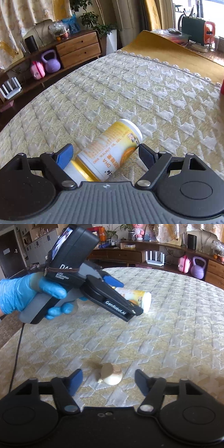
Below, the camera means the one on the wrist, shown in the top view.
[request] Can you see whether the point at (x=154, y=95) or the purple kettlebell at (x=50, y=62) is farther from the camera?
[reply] purple kettlebell at (x=50, y=62)
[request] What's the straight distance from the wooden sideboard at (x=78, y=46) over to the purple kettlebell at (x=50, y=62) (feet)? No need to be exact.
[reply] 1
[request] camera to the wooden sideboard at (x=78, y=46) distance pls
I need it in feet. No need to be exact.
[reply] 4
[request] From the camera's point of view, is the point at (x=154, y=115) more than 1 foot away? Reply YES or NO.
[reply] NO.
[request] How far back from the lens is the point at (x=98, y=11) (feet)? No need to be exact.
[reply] 4
